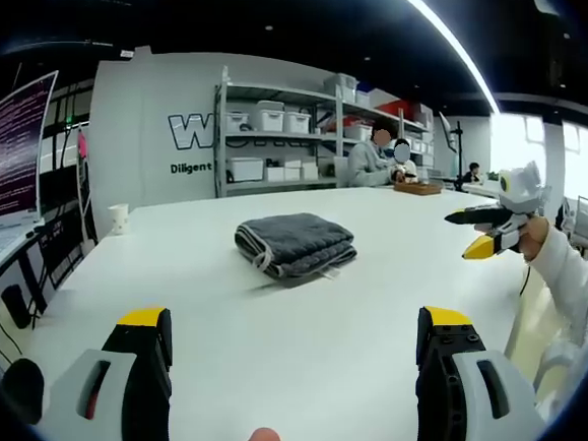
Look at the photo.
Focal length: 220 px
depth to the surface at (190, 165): 2.403 m.
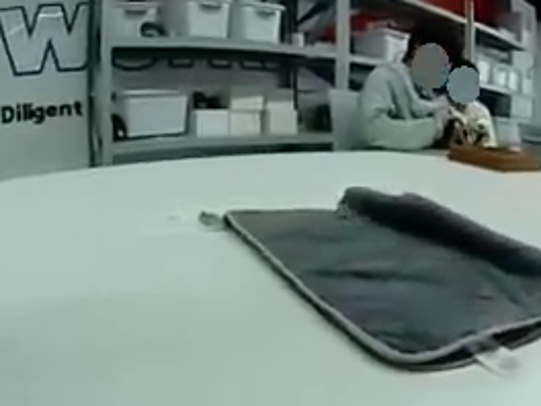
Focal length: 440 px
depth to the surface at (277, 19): 2.444 m.
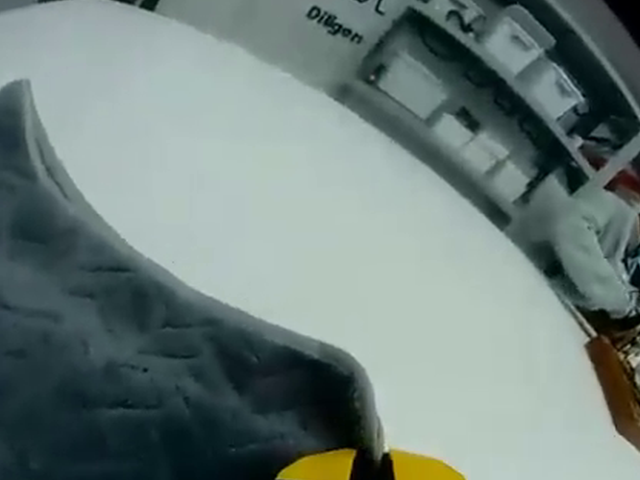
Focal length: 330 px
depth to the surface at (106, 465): 0.074 m.
